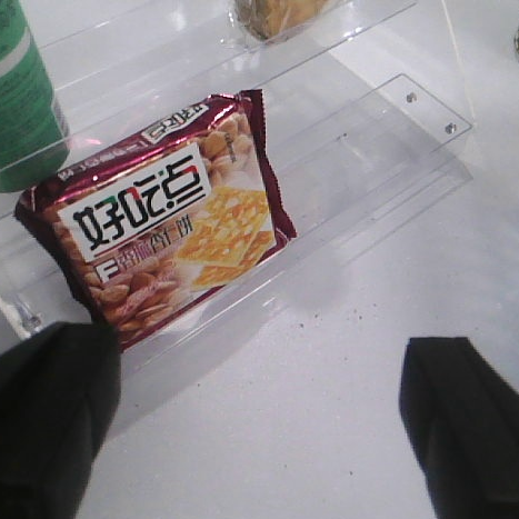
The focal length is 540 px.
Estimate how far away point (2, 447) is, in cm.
7.6
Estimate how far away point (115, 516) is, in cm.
31.1
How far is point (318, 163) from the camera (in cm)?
45.0
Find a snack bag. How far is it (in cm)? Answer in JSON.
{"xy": [149, 225], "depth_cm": 30.1}
